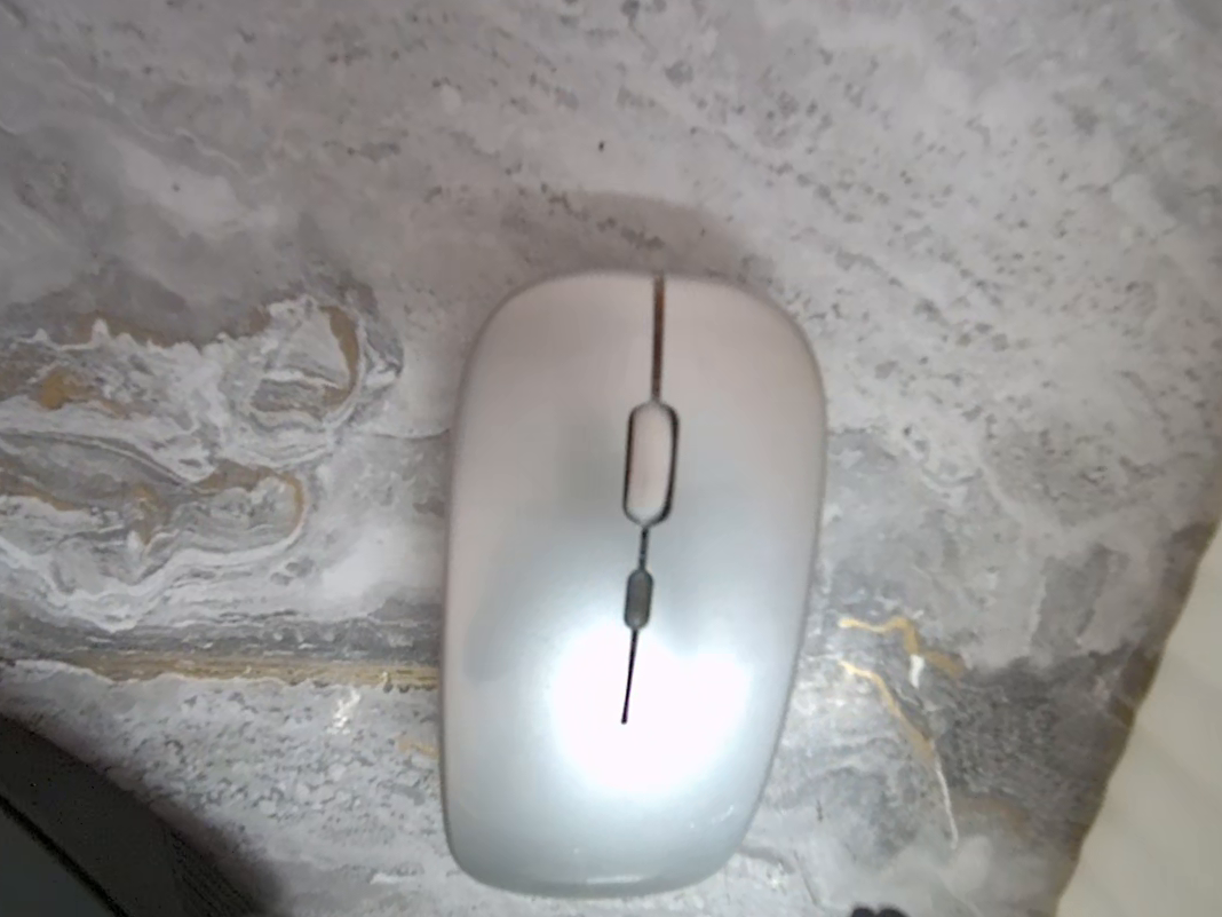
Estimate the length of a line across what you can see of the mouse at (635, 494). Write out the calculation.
Physical size: about 10.3 cm
Edges: (611, 895), (649, 275)
Size in the image = sqrt((649 - 611)^2 + (895 - 275)^2) = 621 px
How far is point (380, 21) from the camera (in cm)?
10.3
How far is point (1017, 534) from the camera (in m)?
0.139
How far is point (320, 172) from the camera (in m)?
0.109
